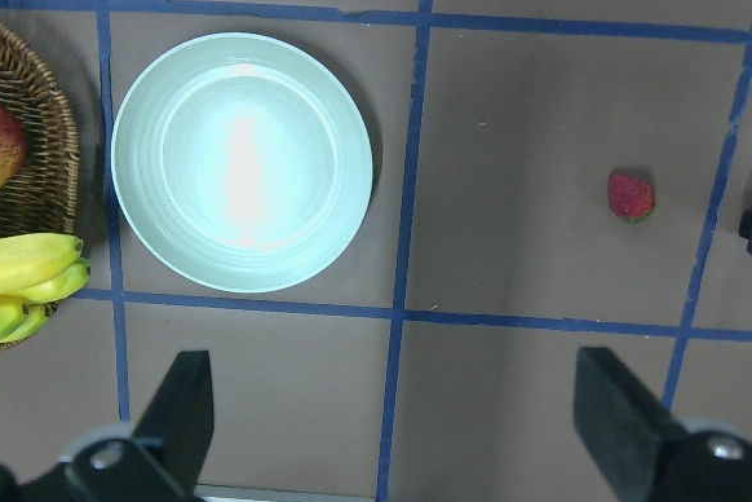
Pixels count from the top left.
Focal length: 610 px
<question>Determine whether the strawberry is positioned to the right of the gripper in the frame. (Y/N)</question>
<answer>Y</answer>
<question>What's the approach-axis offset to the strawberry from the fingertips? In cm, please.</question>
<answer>30.5</answer>
